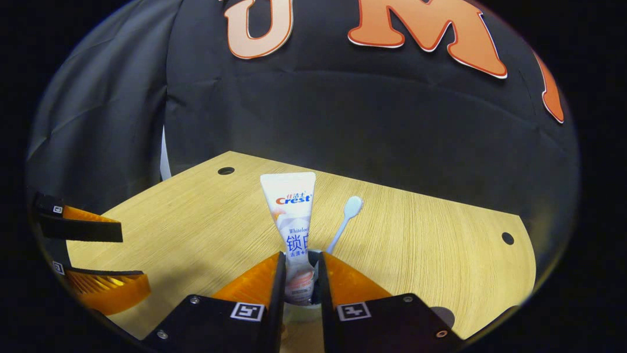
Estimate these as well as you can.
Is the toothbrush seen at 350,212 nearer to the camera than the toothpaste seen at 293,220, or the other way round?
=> the toothpaste
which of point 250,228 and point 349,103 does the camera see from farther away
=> point 349,103
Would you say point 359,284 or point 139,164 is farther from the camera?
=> point 139,164
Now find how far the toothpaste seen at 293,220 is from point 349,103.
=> 36.3 centimeters
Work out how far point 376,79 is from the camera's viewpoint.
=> 33.7 centimeters
